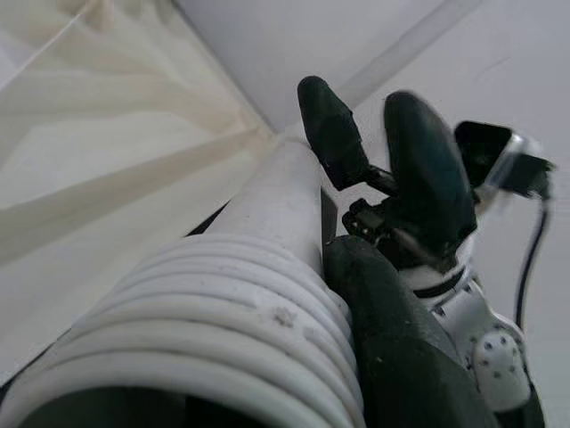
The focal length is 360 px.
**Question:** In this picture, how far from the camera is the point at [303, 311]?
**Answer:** 6.8 cm.

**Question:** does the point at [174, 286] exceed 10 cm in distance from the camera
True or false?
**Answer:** False.

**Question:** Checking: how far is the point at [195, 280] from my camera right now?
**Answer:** 6.8 cm.

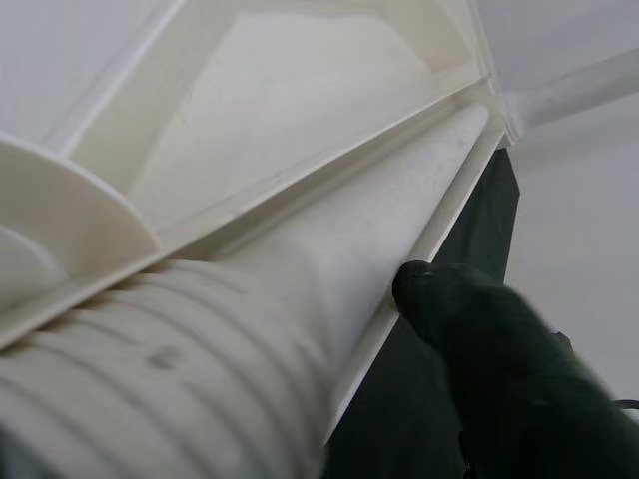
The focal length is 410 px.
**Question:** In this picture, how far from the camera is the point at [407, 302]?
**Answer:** 8.5 cm.

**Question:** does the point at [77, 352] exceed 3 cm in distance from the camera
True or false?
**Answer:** True.

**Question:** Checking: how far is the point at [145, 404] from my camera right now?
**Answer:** 6.0 cm.

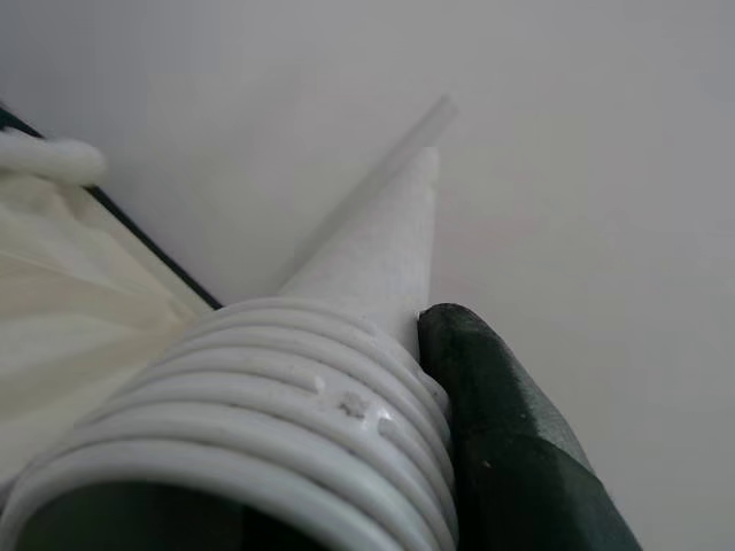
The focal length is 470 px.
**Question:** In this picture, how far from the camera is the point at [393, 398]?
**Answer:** 6.6 cm.

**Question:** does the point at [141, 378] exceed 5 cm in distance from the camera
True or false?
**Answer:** True.

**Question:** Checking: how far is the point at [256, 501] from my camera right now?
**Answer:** 5.8 cm.

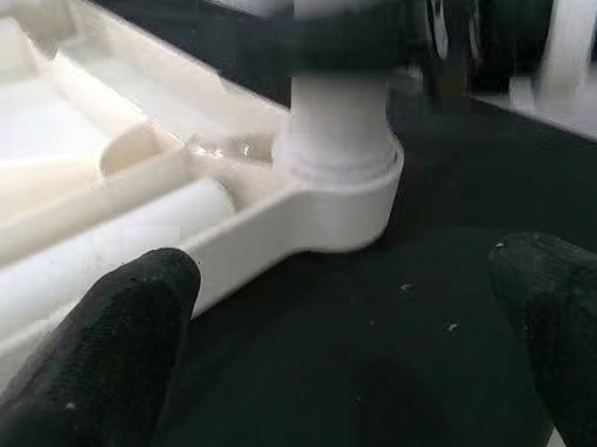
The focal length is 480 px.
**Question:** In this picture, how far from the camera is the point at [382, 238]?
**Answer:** 24.7 cm.

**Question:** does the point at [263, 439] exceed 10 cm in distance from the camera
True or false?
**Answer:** True.

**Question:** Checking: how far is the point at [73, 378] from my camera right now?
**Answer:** 6.3 cm.

